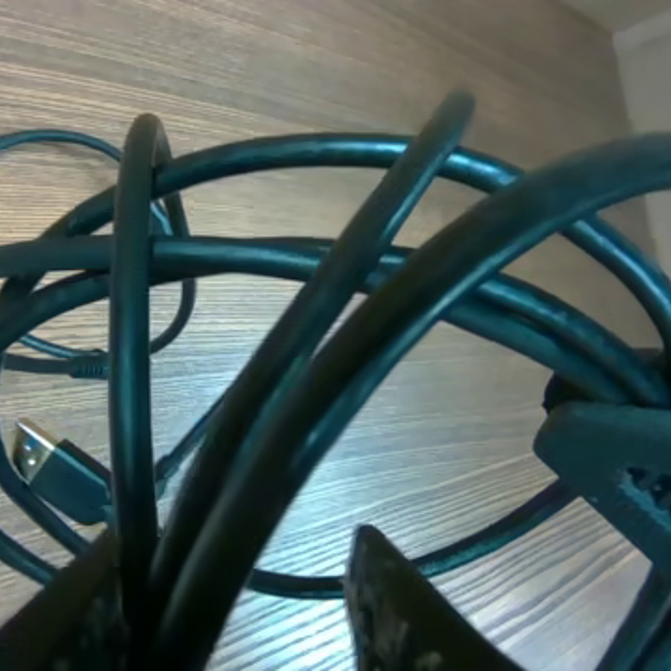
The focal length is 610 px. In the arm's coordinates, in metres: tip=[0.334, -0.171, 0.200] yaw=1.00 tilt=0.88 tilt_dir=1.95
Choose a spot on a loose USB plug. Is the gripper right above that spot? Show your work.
Loose USB plug: at (58, 466)
Where the gripper would land: (80, 518)
Offset right in the picture: about -0.006 m
Offset up in the picture: about 0.014 m
Picture right, in the arm's axes = (cos(yaw), sin(yaw)) = (cos(1.00), sin(1.00)) = (0.540, 0.841)
Picture up, in the arm's axes = (-sin(yaw), cos(yaw)) = (-0.841, 0.540)
Move = offset right * picture right + offset up * picture up = -0.006 * (0.540, 0.841) + 0.014 * (-0.841, 0.540) = (-0.015, 0.003) m
Target = tip + move = (0.334, -0.171) + (-0.015, 0.003) = (0.319, -0.168) m
Length of the move = sqrt((-0.015)^2 + 0.003^2) = 0.015 m
Lined up (within 0.02 m)? 0.015 < 0.02, so yes
